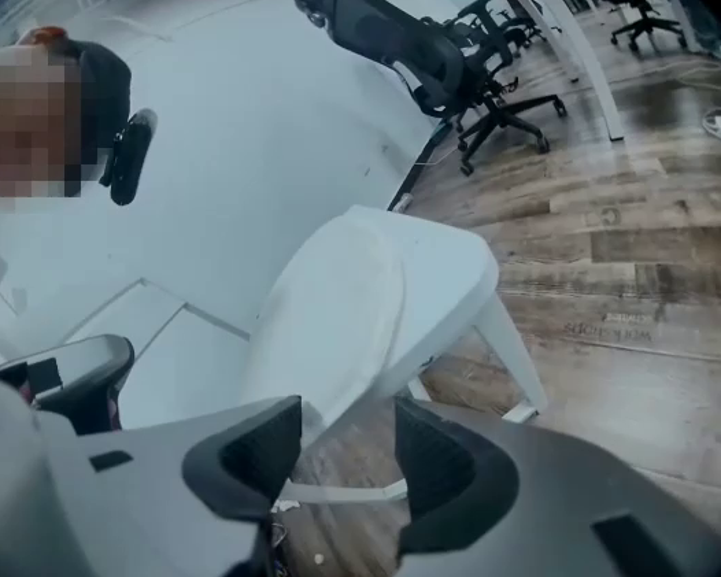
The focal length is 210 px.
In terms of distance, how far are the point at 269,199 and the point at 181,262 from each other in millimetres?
498

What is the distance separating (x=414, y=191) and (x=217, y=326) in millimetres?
1359

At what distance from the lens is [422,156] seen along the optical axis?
141.9cm

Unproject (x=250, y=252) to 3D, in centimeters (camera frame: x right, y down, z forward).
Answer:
(-50.6, -17.0, 87.5)

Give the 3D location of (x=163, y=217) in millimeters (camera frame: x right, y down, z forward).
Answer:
(-843, -325, 657)

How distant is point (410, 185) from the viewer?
135.5 centimetres

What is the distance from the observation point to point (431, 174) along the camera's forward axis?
1257 mm

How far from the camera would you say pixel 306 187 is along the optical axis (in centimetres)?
100.1

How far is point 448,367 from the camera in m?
0.509

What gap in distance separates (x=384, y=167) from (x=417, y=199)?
0.300m

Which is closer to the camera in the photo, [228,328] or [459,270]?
[459,270]

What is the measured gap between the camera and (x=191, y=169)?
2.308 ft

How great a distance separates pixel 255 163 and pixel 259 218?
28.6cm

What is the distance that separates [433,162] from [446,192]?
1.743 feet

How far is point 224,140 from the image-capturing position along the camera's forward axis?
768mm

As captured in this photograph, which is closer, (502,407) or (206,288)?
(502,407)

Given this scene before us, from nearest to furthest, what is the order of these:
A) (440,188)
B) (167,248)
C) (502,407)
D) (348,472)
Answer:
1. (502,407)
2. (348,472)
3. (167,248)
4. (440,188)

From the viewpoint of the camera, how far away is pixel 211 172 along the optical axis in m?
0.756

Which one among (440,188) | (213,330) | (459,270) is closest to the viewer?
(459,270)

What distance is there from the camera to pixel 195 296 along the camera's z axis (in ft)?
2.453

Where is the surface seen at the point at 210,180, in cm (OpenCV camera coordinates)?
(-67.7, -50.9, 75.8)

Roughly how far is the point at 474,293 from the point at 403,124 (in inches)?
69.56

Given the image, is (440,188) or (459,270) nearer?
(459,270)
